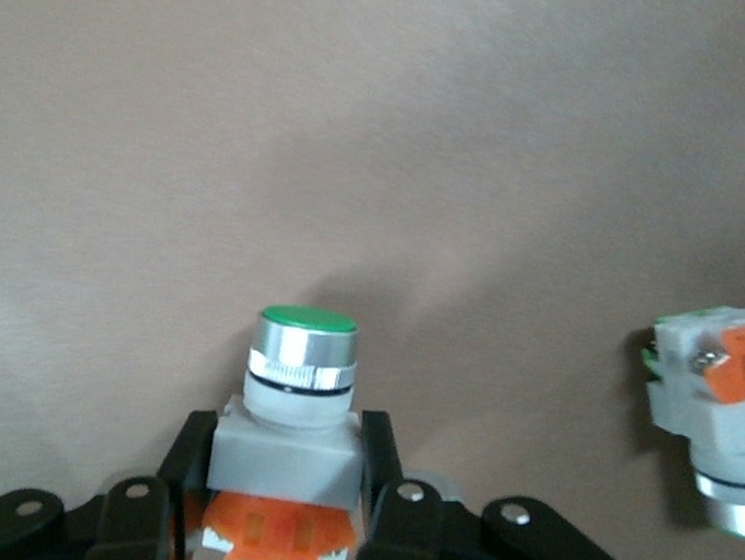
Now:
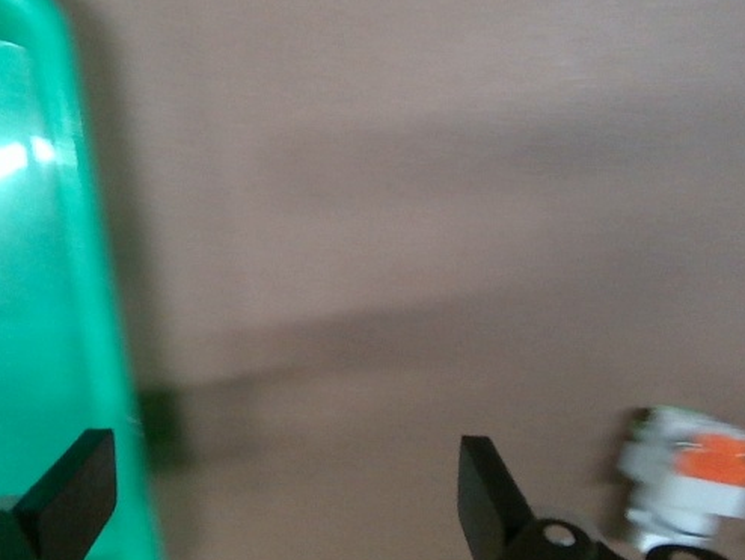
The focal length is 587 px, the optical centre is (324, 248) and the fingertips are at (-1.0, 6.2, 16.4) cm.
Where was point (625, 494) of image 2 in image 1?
[686, 458]
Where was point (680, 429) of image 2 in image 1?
[694, 338]
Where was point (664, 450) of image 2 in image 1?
[692, 377]
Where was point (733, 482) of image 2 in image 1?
out of view
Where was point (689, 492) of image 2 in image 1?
out of view
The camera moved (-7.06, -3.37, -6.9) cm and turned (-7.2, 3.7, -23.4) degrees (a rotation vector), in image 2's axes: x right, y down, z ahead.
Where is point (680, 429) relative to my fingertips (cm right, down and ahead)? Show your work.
Same point in image 1: (694, 338)
Lens distortion: small
Without the rotation = (694, 338) rotated by (7.2, -3.7, 23.4) degrees = (589, 387)
Shift in x = 589 - 680 = -91 px
Pixels from centre = 589 - 324 = 265 px
Depth = (focal length * move right - pixels from centre * move ahead) / shift = (587 * (-7.06) - 265 * (-6.9)) / (-91) = (-4144.22 - (-1828.5)) / (-91) = -2315.72 / (-91) = 25.4 cm
Right of the camera: about 15.6 cm
Down from the camera: about 7.9 cm
From the fingertips = (right, down, depth) - fingertips = (15.6, 7.9, 25.4) - (-1.0, 6.2, 16.4) = (16.6, 1.7, 9.0) cm
Is that point where the fingertips would close? no
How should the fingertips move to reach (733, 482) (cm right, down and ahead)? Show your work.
Same point in image 1: out of view, so can't triangulate
Depth by eye: about 24.3 cm
Right of the camera: about 17.2 cm
Down from the camera: about 9.8 cm
From the fingertips = (right, down, depth) - fingertips = (17.2, 9.8, 24.3) - (-1.0, 6.2, 16.4) = (18.2, 3.6, 7.9) cm
Is that point where the fingertips would close? no
